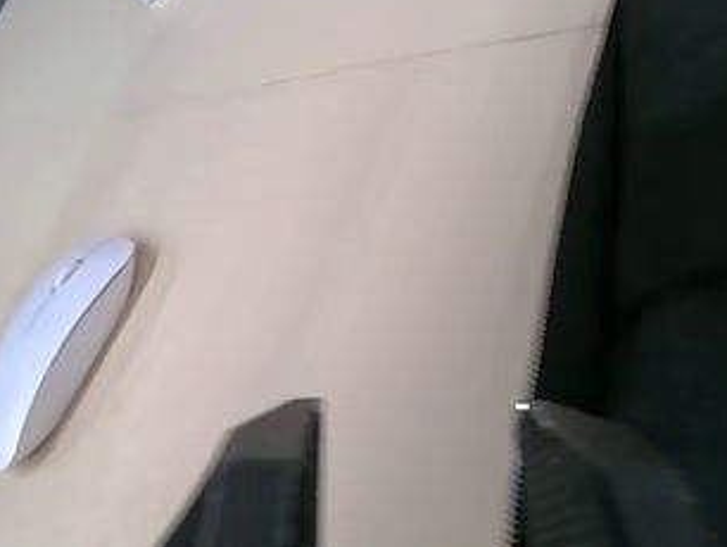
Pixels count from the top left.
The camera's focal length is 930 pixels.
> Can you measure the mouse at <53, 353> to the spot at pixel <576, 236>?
The distance separating the mouse at <53, 353> and the spot at pixel <576, 236> is roughly 23 centimeters.
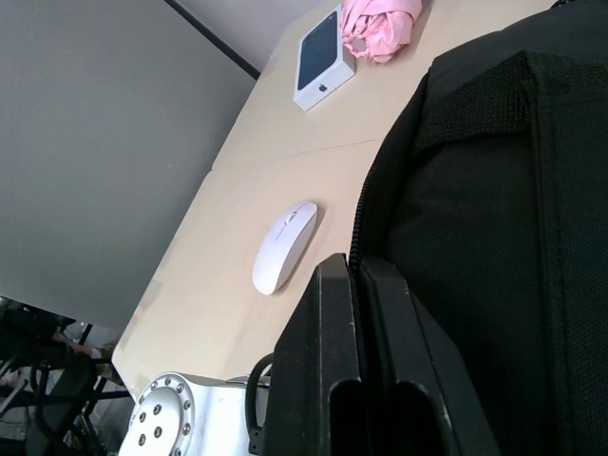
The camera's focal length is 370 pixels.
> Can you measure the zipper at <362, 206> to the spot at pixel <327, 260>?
The distance separating the zipper at <362, 206> and the spot at pixel <327, 260> is roughly 2 centimeters.
